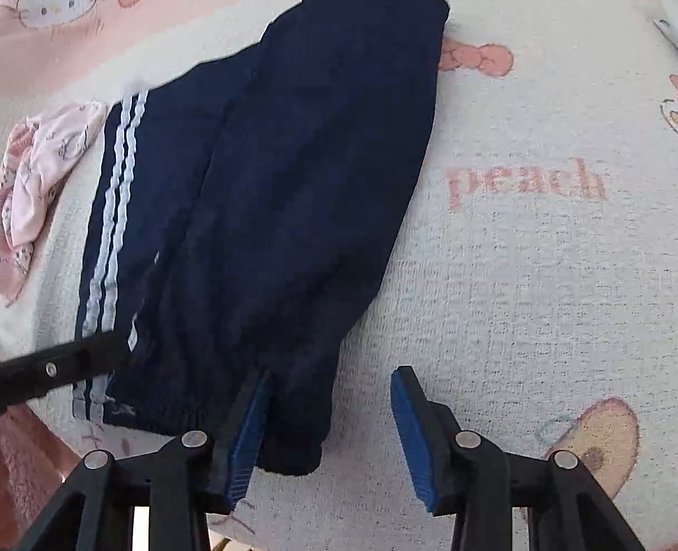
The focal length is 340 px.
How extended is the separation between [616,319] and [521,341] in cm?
4.8

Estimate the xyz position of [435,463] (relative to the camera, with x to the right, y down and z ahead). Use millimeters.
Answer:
(25, 47, 74)

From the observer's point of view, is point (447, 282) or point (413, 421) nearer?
point (413, 421)

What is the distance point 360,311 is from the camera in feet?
0.464

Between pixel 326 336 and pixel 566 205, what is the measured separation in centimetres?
12.4

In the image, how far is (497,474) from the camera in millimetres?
65

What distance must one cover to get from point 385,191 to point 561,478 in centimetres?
13.1

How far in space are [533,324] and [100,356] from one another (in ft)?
0.648

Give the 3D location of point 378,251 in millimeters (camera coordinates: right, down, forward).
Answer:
(17, -10, 146)

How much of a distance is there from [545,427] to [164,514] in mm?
133

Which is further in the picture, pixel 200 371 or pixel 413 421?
pixel 200 371

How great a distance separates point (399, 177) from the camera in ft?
0.503

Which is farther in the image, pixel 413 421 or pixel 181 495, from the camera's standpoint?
pixel 413 421

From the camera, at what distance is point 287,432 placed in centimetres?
12.7

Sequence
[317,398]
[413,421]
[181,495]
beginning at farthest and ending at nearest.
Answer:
[317,398] > [413,421] > [181,495]

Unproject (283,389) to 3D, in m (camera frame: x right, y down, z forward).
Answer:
(-0.022, 0.046, 0.132)

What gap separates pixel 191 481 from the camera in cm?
6.5

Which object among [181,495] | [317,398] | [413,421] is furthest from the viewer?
[317,398]

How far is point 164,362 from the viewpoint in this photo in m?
0.146

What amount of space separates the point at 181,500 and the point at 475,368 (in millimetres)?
112

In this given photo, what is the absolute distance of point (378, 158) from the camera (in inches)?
6.13

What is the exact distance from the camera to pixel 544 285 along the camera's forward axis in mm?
124

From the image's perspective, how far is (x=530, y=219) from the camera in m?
0.133
